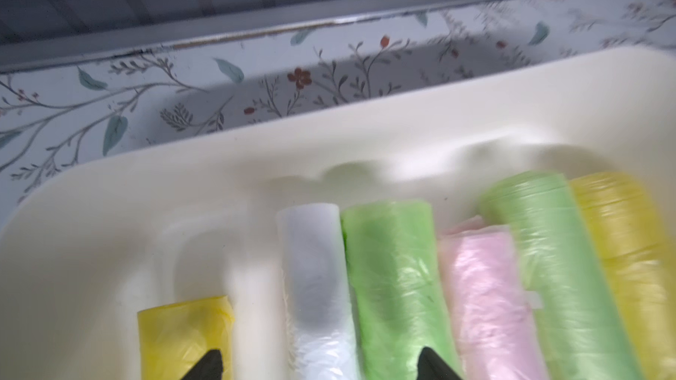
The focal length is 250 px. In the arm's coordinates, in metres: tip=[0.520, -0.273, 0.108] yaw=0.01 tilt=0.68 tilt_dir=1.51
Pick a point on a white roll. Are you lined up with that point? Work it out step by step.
White roll: pixel (316, 291)
Where the gripper would land if it went straight down: (313, 338)
Gap right in the image ≈ 0.001 m
Gap up in the image ≈ 0.022 m
Image right, in the arm's axes = (cos(yaw), sin(yaw)) = (cos(0.01), sin(0.01)) = (1.000, 0.010)
Image up, in the arm's axes = (-sin(yaw), cos(yaw)) = (-0.010, 1.000)
Move = gap right × image right + gap up × image up = 0.001 × (1.000, 0.010) + 0.022 × (-0.010, 1.000) = (0.001, 0.022) m
New position = tip + move = (0.520, -0.273) + (0.001, 0.022) = (0.521, -0.251) m
Length of the move = √(0.001² + 0.022²) = 0.022 m
Lined up (within 0.02 m)? 0.022 ≥ 0.02, so no
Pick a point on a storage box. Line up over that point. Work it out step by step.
Storage box: pixel (75, 235)
Where the gripper would land if it went straight down: (313, 338)
Gap right in the image ≈ -0.126 m
Gap up in the image ≈ 0.049 m
Image right, in the arm's axes = (cos(yaw), sin(yaw)) = (cos(0.01), sin(0.01)) = (1.000, 0.010)
Image up, in the arm's axes = (-sin(yaw), cos(yaw)) = (-0.010, 1.000)
Move = gap right × image right + gap up × image up = -0.126 × (1.000, 0.010) + 0.049 × (-0.010, 1.000) = (-0.126, 0.048) m
New position = tip + move = (0.520, -0.273) + (-0.126, 0.048) = (0.394, -0.225) m
Length of the move = √((-0.126)² + 0.048²) = 0.135 m
Lined up already (within 0.02 m)? 0.135 ≥ 0.02, so no
